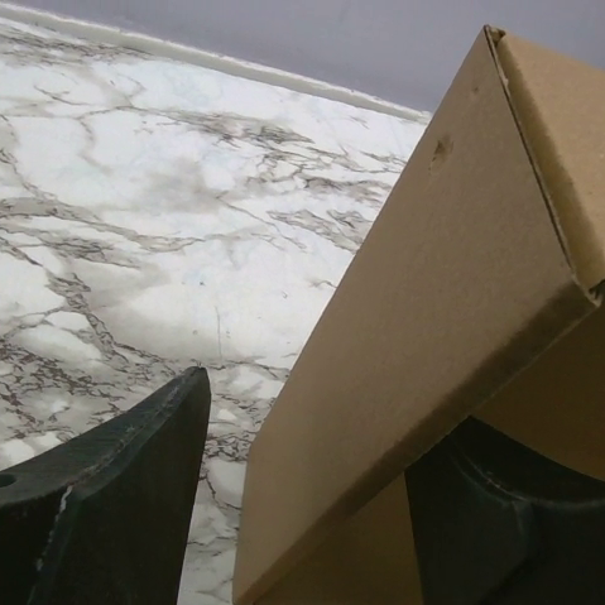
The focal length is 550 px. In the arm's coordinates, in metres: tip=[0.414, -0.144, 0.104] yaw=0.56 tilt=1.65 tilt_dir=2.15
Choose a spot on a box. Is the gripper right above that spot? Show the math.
Box: pixel (595, 296)
Going straight down, the gripper lands at: (244, 493)
Gap right in the picture ≈ 0.012 m
Gap up in the picture ≈ -0.047 m, ignoring height (the point only appears above the landing spot because of the viewpoint)
Picture right, in the arm's axes = (cos(yaw), sin(yaw)) = (cos(0.56), sin(0.56)) = (0.847, 0.531)
Picture up, in the arm's axes = (-sin(yaw), cos(yaw)) = (-0.531, 0.847)
Move = gap right × picture right + gap up × picture up = 0.012 × (0.847, 0.531) + (-0.047) × (-0.531, 0.847) = (0.035, -0.033) m
Target = tip + move = (0.414, -0.144) + (0.035, -0.033) = (0.449, -0.177) m
Length of the move = √(0.035² + (-0.033)²) = 0.048 m
Lined up (within 0.02 m)? 0.048 ≥ 0.02, so no
